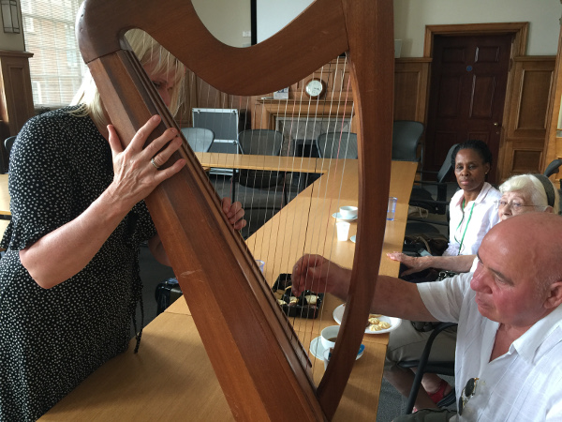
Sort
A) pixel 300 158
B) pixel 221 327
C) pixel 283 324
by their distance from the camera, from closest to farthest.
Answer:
1. pixel 221 327
2. pixel 283 324
3. pixel 300 158

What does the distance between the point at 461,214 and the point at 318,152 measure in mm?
2484

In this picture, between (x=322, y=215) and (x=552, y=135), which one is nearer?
(x=322, y=215)

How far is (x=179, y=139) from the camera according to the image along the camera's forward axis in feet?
2.62

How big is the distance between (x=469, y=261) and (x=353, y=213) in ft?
1.90

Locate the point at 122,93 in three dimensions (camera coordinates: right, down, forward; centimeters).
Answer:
(-27, -20, 79)

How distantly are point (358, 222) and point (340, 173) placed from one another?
118 inches

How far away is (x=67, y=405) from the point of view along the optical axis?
3.06ft

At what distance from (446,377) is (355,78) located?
2118mm

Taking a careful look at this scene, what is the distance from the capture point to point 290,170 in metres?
3.71

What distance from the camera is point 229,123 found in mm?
6852

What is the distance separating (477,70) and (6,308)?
7.20 meters

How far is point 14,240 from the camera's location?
834mm

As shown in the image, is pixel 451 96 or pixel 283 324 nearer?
pixel 283 324

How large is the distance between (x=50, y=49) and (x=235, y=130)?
263 centimetres

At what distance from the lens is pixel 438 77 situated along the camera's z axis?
7012 millimetres

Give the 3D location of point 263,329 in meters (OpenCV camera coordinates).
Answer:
(-0.03, 0.20, 0.78)

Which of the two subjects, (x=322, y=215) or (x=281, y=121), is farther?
(x=281, y=121)

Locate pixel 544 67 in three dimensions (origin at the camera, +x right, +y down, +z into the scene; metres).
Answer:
(3.55, -1.94, 6.29)

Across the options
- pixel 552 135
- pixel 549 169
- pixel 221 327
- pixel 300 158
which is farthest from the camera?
pixel 552 135

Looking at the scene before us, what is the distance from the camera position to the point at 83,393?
0.97 m

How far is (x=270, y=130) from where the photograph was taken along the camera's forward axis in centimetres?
538

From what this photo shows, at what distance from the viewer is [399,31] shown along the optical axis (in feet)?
21.8
